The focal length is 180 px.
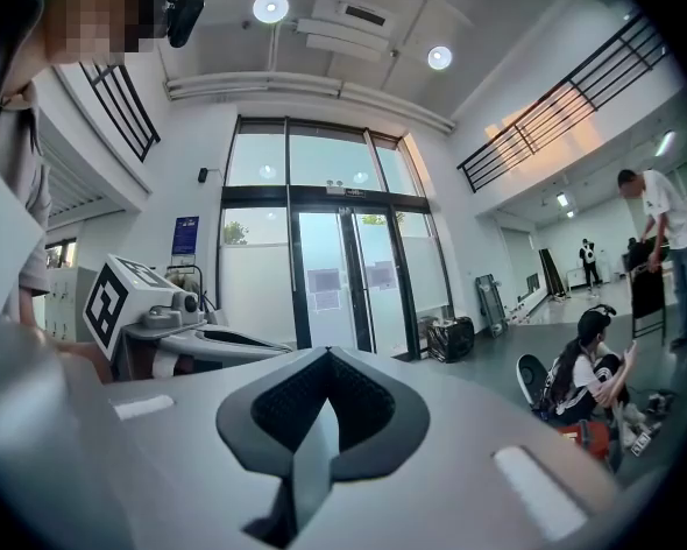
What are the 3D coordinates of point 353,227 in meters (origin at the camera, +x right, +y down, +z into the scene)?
(0.141, -0.654, 2.423)

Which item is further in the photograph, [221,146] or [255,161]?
[255,161]

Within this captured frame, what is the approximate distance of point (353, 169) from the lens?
2.645 m

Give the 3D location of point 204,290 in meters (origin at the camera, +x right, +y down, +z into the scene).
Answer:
(-1.311, 0.169, 1.411)

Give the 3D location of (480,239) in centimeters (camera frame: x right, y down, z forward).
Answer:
(271.3, -65.7, 304.0)

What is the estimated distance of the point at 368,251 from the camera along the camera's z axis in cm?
246.4

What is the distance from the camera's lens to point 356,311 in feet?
7.382

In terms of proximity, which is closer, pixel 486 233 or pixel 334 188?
pixel 334 188

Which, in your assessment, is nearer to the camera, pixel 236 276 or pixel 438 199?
pixel 236 276

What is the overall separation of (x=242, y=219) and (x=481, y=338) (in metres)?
4.036

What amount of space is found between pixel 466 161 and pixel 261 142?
13.415ft

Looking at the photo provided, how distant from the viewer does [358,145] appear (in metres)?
2.833

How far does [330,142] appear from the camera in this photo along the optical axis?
2.617 meters

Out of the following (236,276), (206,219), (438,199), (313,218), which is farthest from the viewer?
(438,199)

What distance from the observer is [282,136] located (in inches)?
90.92

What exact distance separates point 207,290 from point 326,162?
8.001 ft

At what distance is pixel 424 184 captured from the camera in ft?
9.875

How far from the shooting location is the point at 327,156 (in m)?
2.527

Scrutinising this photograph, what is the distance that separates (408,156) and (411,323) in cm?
321.9

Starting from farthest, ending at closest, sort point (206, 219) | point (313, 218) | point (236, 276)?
point (313, 218)
point (236, 276)
point (206, 219)

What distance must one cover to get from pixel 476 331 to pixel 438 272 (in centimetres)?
121.5

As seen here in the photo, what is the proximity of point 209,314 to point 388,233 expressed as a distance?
247.7cm

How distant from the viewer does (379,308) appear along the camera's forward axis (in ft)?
7.815
